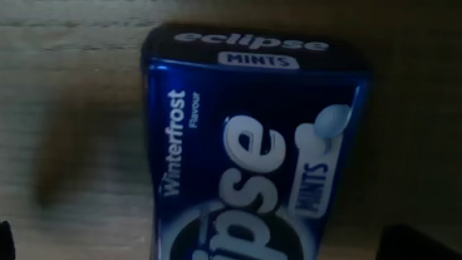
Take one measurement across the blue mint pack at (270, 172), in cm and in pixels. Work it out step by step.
True size ~ 3.4 cm
Endpoints: (151, 172), (338, 172)
Size in the image = 338 - 151 = 187 px
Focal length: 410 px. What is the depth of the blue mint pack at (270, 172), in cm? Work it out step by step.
Depth = focal length * true size / size in the image = 410 * 3.4 / 187 = 7.5 cm
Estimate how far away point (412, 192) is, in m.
0.103
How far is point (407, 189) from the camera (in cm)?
10.2
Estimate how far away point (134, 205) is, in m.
0.105
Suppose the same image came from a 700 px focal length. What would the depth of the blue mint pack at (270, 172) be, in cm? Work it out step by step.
Depth = focal length * true size / size in the image = 700 * 3.4 / 187 = 12.7 cm
